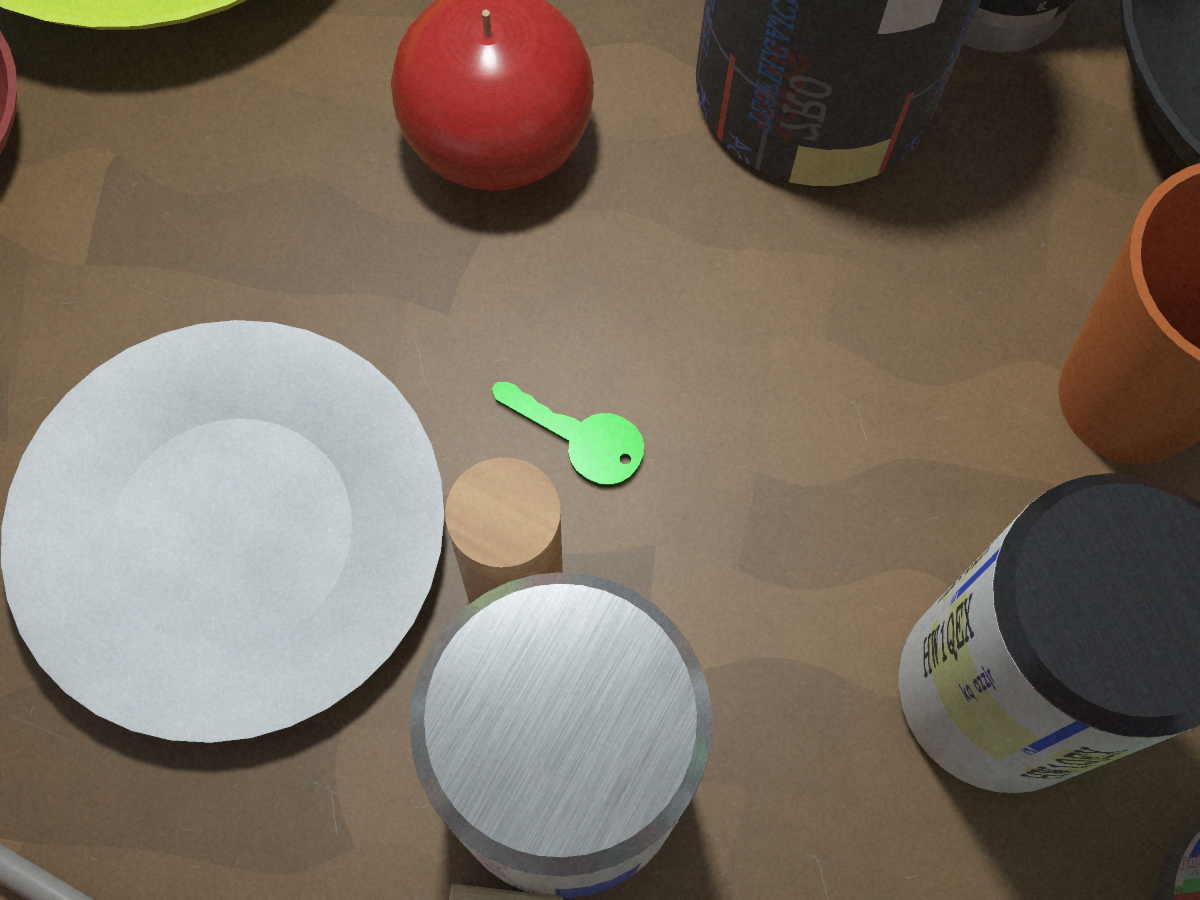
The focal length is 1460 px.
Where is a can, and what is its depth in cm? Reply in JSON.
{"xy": [561, 731], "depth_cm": 35.1}
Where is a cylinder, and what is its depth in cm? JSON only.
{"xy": [503, 524], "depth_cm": 39.1}
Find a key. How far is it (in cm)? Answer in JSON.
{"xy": [584, 438], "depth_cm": 49.1}
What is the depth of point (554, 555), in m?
0.41
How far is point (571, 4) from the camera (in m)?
0.55
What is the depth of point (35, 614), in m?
0.46
